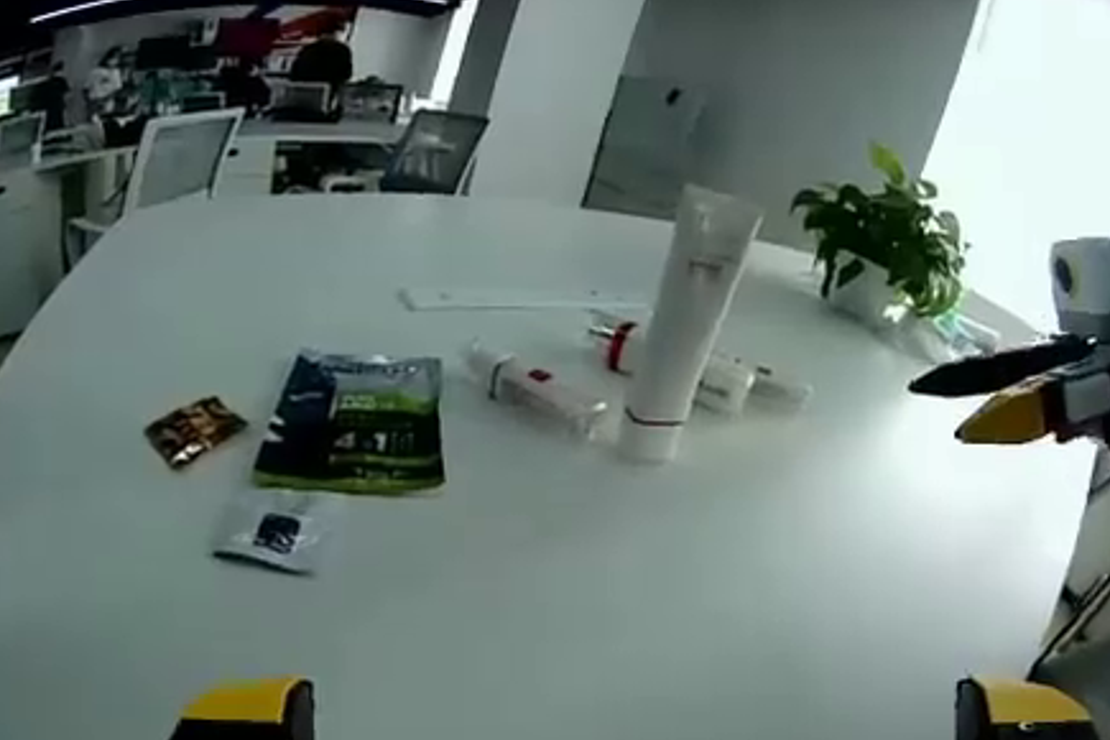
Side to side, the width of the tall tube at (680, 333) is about 1.7in.
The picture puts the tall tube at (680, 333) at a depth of 12.9in.
